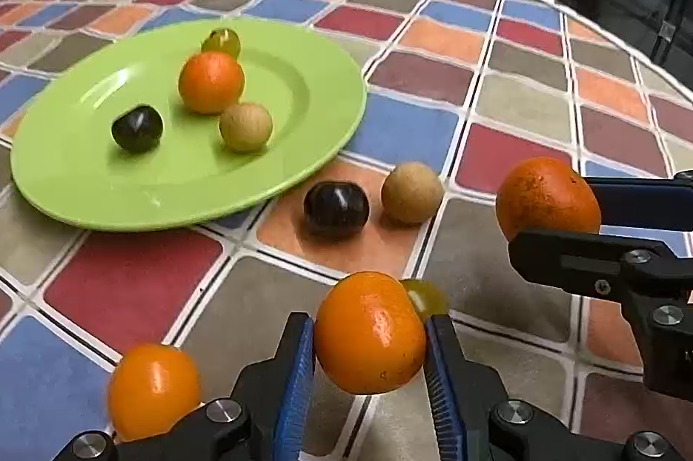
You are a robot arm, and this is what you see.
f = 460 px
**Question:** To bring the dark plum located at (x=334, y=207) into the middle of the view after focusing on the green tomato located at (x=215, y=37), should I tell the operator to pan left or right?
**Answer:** right

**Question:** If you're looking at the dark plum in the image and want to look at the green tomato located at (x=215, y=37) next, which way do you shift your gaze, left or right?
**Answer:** left

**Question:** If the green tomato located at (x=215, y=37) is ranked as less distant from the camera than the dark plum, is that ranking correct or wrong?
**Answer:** wrong

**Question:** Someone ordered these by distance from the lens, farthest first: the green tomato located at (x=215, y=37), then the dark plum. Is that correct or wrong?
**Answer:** correct

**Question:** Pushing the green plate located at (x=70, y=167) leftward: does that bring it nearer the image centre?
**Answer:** no

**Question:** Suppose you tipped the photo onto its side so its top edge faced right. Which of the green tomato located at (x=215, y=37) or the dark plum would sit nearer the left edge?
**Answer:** the dark plum

